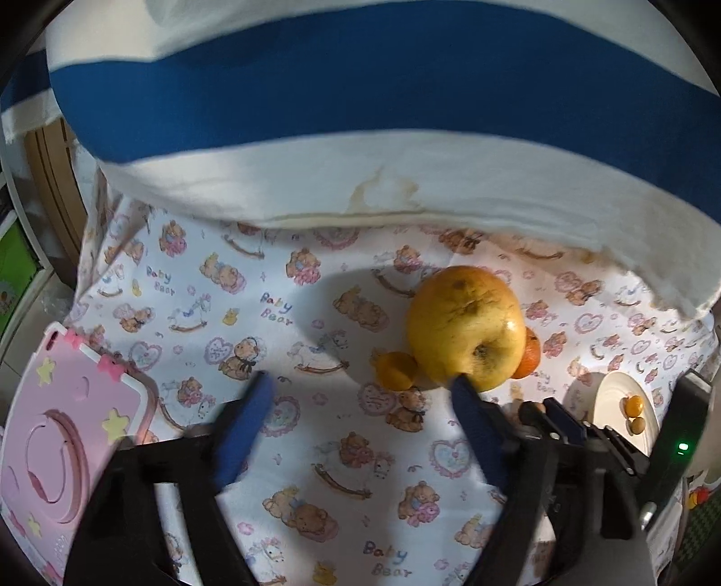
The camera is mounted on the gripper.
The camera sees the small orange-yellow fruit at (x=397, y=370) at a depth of 0.19 metres.
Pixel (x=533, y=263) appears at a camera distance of 0.19 metres.
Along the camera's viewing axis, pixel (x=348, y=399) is 0.19 metres out.
